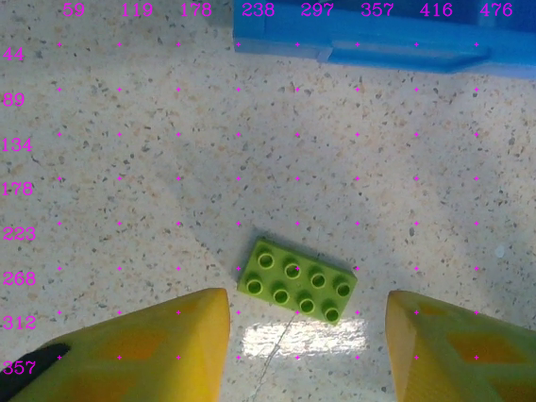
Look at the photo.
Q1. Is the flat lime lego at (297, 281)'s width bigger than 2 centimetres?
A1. Yes.

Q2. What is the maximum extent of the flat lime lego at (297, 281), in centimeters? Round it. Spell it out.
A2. Six centimetres.

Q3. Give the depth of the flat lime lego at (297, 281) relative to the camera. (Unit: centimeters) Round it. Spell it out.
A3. Twenty-one centimetres.

